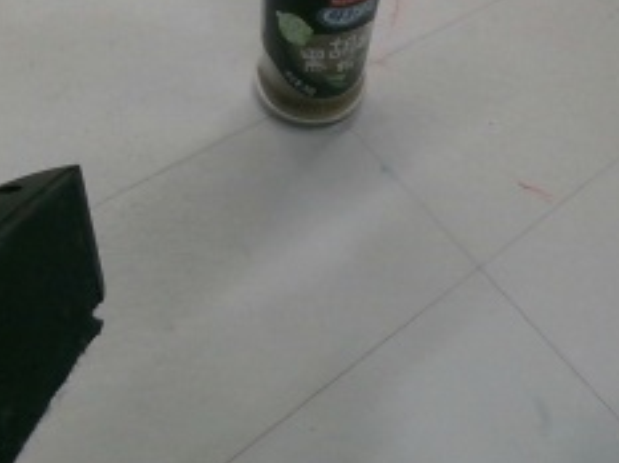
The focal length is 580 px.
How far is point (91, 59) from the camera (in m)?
0.218
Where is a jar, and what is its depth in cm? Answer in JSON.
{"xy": [322, 25], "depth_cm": 17.1}
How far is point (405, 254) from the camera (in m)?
0.195
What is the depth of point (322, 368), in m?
0.172
